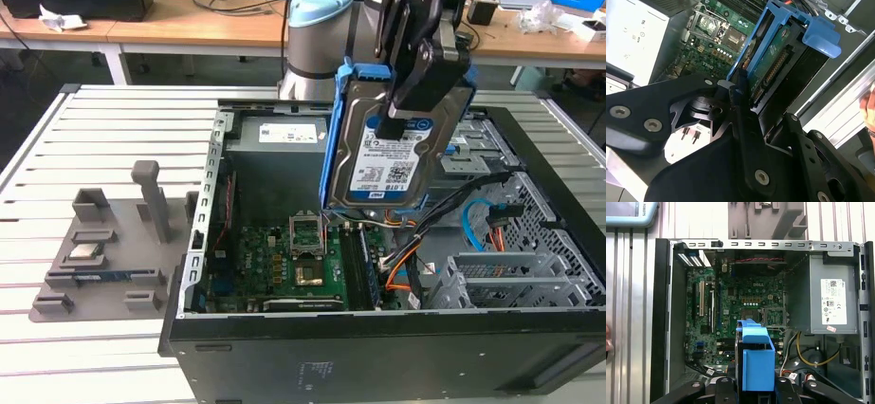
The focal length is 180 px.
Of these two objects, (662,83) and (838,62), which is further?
(838,62)

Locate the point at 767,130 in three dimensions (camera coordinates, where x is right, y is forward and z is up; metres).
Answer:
(0.020, 0.133, -0.022)

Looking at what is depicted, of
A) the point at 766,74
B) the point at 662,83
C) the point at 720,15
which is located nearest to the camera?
the point at 662,83

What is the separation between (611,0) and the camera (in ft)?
0.75

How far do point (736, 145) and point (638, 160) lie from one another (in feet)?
0.12

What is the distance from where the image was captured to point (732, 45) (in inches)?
15.58

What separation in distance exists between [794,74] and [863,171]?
234.4cm

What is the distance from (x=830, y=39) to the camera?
9.9cm

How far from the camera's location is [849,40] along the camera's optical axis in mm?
269

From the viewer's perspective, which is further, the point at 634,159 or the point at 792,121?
the point at 792,121

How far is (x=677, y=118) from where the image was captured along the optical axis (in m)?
0.10

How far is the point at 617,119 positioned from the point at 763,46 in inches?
4.29

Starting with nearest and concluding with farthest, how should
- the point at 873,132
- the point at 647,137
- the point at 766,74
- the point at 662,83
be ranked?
the point at 647,137
the point at 662,83
the point at 766,74
the point at 873,132

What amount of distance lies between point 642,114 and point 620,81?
0.874 feet

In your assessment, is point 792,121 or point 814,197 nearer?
point 814,197

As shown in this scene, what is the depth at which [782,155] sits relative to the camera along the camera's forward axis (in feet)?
0.29

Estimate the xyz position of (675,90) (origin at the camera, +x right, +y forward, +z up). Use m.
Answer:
(-0.032, 0.091, 0.005)

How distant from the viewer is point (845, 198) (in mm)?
86

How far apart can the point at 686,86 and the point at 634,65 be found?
0.758 ft

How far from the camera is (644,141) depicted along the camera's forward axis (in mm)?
63

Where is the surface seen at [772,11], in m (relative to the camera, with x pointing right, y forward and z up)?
(0.026, 0.145, 0.073)

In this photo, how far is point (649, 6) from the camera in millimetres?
232

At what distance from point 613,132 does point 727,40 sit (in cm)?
35.6
